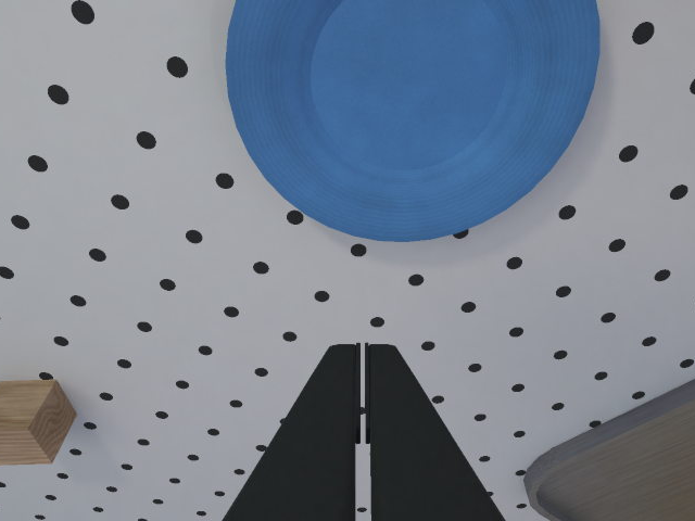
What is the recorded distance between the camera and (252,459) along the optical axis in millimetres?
383

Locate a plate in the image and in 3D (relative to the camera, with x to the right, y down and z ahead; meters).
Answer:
(408, 104), at (0.026, -0.066, 0.214)

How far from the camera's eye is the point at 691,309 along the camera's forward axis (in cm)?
29.0

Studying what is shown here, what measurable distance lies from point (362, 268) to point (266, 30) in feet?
0.423

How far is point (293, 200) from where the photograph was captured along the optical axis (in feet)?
0.749

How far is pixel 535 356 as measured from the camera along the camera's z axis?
1.031ft

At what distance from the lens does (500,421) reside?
35.5cm

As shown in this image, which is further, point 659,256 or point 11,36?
point 659,256

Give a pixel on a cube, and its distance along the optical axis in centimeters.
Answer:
(23, 422), 30.1 centimeters

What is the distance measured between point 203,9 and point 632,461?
41.7 centimetres

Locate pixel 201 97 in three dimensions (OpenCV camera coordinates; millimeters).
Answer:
(-62, -70, 216)

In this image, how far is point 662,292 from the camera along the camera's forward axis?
28.2 centimetres

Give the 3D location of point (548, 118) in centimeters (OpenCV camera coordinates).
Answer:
(8.4, -5.9, 20.8)

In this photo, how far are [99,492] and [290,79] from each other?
376mm

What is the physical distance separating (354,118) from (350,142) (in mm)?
11

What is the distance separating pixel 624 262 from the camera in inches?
10.60

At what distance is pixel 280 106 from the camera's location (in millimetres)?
208
